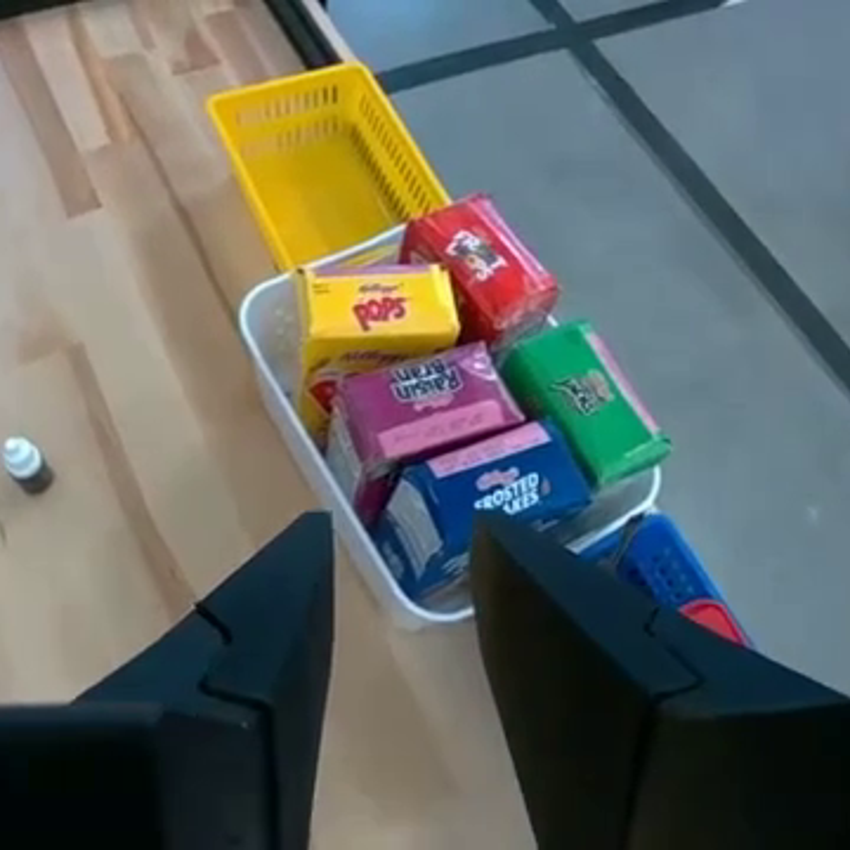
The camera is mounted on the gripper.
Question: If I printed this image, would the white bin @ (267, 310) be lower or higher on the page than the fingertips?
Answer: higher

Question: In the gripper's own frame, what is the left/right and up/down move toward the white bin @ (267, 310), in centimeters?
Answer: left: 5.2 centimeters / down: 3.3 centimeters

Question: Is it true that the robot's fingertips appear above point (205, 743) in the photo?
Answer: yes

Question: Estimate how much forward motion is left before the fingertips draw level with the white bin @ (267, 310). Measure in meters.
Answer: about 0.301 meters

